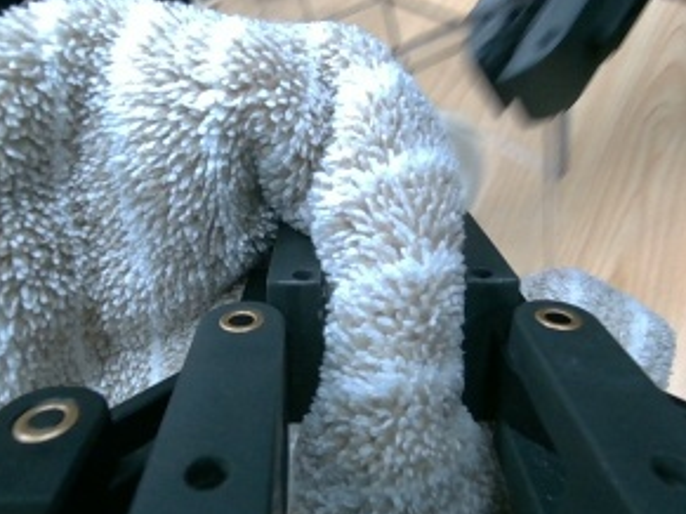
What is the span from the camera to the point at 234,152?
82mm

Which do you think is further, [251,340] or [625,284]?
[625,284]

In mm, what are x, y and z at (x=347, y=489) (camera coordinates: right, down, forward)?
(1, 34, 75)

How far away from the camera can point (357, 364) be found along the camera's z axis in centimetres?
7.7

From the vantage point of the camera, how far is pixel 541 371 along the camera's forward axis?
0.067 m

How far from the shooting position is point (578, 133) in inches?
11.22

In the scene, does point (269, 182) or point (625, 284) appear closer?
point (269, 182)

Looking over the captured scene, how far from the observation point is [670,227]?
0.231 m

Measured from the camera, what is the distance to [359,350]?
7.7cm

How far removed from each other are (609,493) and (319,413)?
4.1cm

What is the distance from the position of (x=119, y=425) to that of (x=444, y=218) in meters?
0.054

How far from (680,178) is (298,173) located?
0.236 metres

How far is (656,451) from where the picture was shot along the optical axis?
0.052 m

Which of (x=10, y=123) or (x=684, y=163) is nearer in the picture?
(x=10, y=123)

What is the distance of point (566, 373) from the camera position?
6.4 centimetres

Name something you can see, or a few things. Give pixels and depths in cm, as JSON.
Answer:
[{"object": "fluffy towel", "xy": [192, 185], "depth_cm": 8.2}]

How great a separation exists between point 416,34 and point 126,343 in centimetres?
38.8

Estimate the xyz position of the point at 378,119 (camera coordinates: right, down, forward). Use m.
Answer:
(0.005, -0.022, 0.080)
